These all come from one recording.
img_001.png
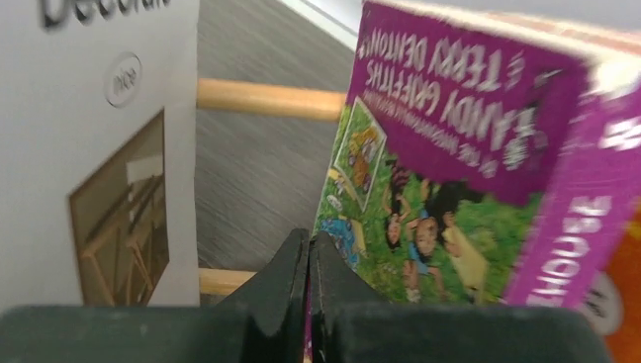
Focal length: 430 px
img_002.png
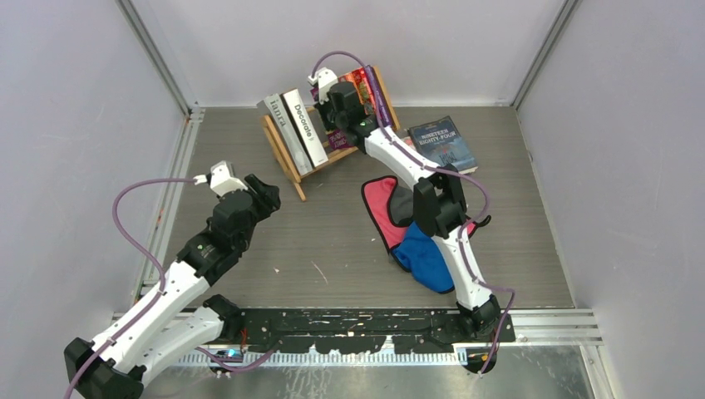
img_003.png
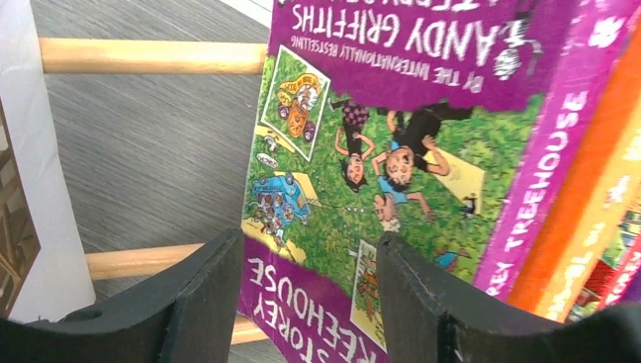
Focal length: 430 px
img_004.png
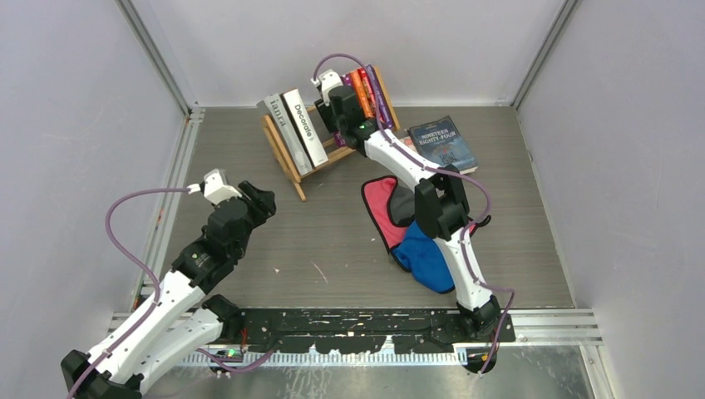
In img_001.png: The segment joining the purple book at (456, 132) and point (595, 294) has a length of 6 cm.
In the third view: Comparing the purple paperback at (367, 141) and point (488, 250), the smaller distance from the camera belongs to point (488, 250).
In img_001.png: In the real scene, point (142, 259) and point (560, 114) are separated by 15 cm, point to point.
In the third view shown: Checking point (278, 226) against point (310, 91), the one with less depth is point (310, 91).
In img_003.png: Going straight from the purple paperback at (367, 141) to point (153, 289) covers 9 cm.
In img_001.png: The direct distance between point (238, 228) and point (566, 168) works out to 26 cm.
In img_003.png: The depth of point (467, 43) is 11 cm.
